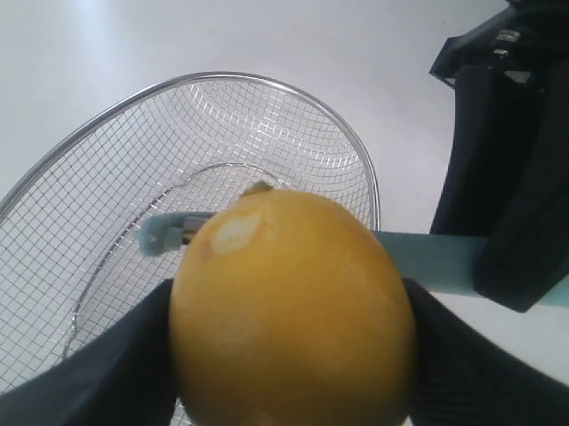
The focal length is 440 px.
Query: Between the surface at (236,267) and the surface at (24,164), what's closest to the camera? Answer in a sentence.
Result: It looks like the surface at (236,267) is nearer.
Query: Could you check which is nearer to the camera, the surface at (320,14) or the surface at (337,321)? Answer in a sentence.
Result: The closer one is the surface at (337,321).
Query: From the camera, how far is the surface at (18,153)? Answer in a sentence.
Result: Its depth is about 35.3 cm.
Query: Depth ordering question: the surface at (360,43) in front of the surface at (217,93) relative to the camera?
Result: no
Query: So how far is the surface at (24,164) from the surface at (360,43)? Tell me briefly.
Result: 35.1 cm or so.
